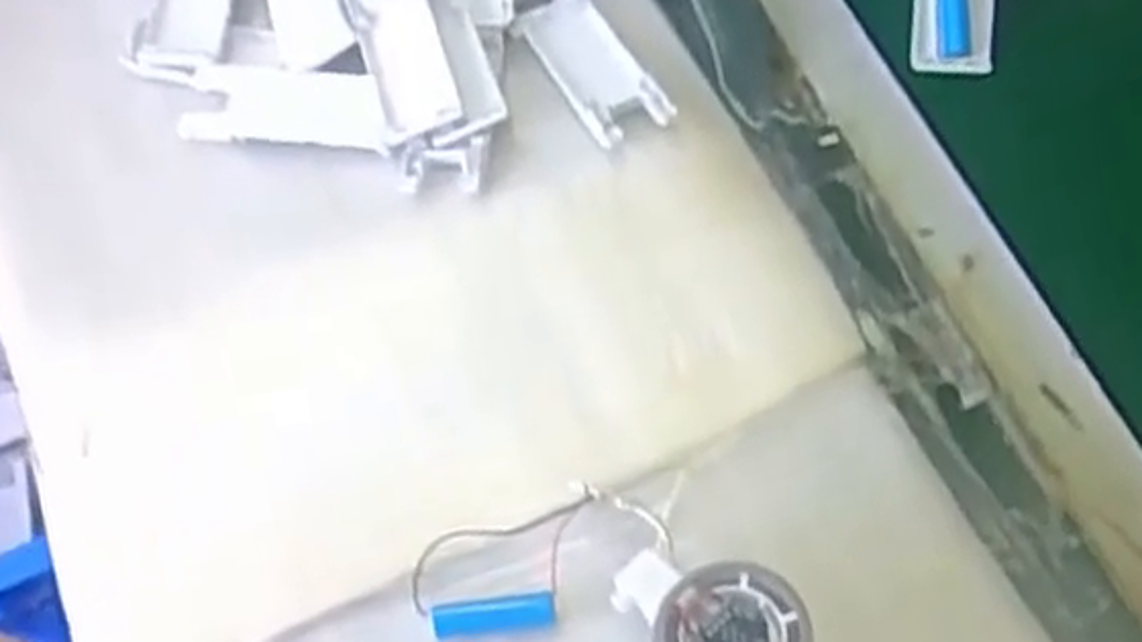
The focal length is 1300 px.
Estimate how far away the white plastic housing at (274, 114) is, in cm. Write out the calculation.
Opposite edges: (130, 70), (376, 86)
Actual span ≈ 12.2 cm
Span in pixels = √((376 − 130)² + (86 − 70)²) = 247 px
Distance from the camera = focal length × actual span / span in pixels = 1300 × 12.2 / 247 = 64.2 cm
